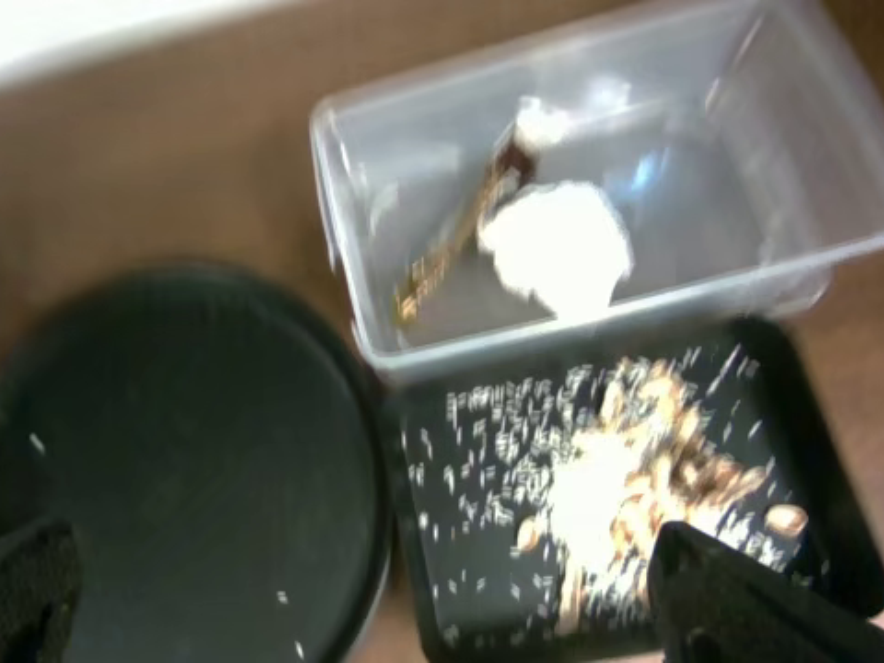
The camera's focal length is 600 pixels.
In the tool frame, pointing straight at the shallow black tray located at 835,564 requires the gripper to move down.
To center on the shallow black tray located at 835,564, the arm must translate right.
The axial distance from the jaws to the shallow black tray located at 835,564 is 21 cm.
